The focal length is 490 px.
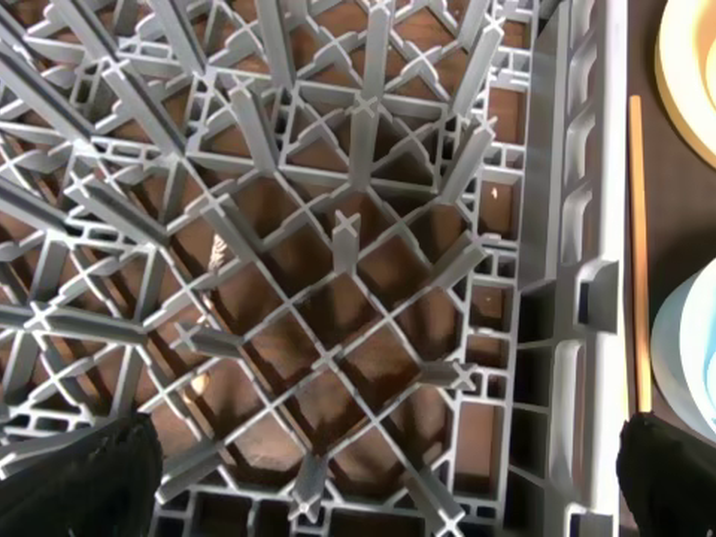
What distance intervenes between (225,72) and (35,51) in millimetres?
119

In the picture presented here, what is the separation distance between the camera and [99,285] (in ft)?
0.899

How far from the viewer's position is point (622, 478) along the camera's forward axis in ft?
0.299

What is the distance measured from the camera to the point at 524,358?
265 millimetres

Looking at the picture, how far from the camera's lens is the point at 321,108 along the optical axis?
0.301 meters

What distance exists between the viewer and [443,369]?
25.2 cm

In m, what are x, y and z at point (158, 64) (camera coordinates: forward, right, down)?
(0.299, -0.120, -0.123)

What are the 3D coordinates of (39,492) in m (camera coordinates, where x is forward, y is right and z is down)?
(0.070, -0.045, 0.032)

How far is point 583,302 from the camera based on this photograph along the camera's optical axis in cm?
20.5

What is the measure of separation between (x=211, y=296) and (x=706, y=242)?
0.998 feet

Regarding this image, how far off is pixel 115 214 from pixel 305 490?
154 mm

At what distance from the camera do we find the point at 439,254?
284 mm

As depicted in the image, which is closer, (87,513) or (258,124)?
(87,513)

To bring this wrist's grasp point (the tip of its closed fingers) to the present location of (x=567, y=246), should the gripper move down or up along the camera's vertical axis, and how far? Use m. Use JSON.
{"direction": "up", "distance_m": 0.044}

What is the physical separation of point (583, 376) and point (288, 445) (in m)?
0.157

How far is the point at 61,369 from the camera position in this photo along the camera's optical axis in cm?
26.2

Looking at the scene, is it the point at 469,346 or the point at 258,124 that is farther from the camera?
the point at 469,346

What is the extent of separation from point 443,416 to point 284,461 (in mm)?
90

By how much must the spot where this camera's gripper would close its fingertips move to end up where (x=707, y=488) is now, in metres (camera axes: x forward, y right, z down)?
(-0.028, 0.046, -0.002)

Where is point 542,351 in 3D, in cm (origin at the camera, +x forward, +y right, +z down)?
(24.3, 9.4, 4.2)

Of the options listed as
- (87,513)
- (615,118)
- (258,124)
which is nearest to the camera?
(87,513)

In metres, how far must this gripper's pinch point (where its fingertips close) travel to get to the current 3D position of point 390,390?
0.180

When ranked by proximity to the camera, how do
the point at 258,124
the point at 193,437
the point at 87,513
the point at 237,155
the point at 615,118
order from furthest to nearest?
1. the point at 237,155
2. the point at 193,437
3. the point at 258,124
4. the point at 615,118
5. the point at 87,513

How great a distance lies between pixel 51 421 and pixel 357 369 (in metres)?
0.159

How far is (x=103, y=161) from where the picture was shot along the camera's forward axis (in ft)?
0.949

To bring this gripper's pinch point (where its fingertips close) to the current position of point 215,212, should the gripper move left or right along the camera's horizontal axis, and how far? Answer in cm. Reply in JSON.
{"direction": "left", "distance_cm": 6.2}

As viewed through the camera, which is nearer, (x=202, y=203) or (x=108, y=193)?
(x=108, y=193)
